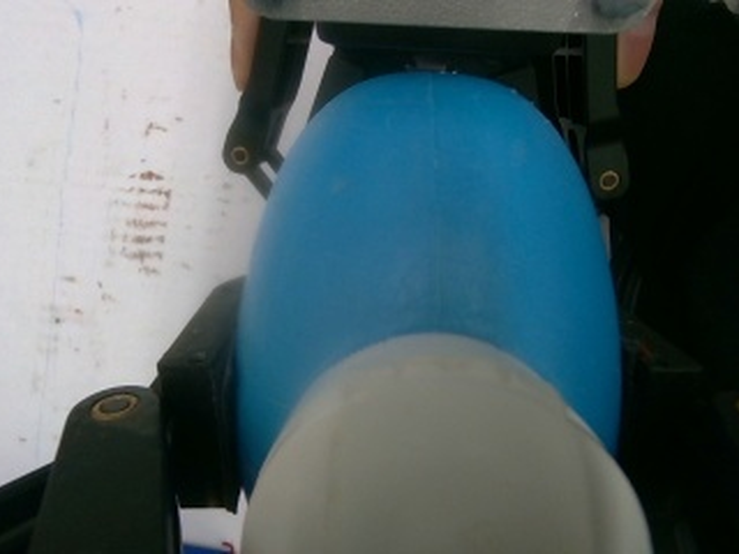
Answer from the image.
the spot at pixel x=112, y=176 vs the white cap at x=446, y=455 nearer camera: The white cap at x=446, y=455
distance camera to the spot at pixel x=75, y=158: 34 cm
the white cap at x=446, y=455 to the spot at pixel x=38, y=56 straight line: 41 cm
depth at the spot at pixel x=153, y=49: 34 cm
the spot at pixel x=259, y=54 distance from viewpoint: 12 cm
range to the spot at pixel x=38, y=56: 34 cm
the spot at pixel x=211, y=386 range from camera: 7 cm
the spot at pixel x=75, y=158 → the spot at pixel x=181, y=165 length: 8 cm
